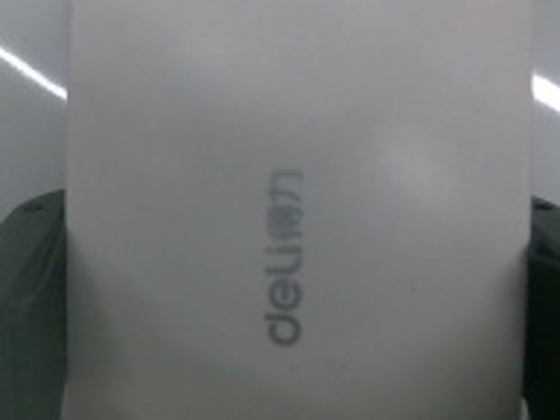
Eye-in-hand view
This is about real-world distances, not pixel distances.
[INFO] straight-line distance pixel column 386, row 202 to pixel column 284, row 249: 0.5 inches.
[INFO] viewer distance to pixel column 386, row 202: 3.1 inches.
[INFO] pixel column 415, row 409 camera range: 3.1 inches.
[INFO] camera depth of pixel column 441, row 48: 3.2 inches.
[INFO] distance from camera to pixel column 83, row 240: 3.1 inches.
